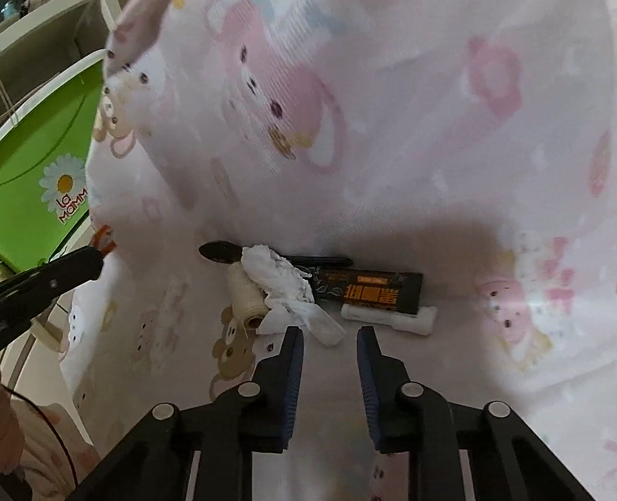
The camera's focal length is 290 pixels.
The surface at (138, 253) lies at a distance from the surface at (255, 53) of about 223 millimeters.
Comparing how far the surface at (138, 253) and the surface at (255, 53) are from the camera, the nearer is the surface at (255, 53).
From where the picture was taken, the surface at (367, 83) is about 81 millimeters away.
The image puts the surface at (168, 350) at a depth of 191 millimeters.
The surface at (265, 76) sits 93 millimeters from the camera.
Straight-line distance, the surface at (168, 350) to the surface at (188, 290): 55 millimeters.
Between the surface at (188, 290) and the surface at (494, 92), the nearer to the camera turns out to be the surface at (494, 92).
